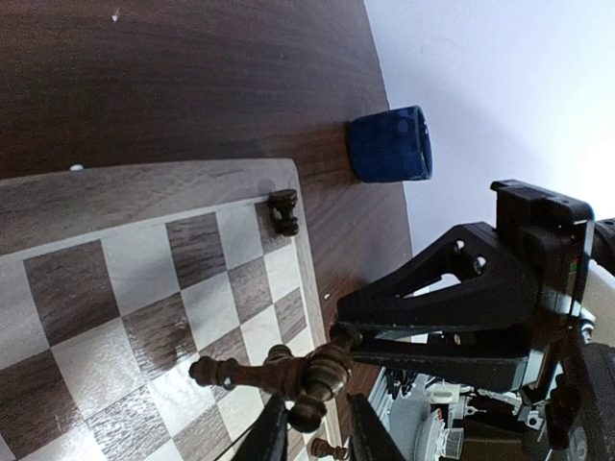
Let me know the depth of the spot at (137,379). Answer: 4.2 in
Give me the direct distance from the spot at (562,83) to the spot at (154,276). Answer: 27.2 in
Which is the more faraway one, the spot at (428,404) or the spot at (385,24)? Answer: The spot at (428,404)
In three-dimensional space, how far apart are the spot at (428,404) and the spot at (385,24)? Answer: 36.6 in
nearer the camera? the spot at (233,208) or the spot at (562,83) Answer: The spot at (233,208)
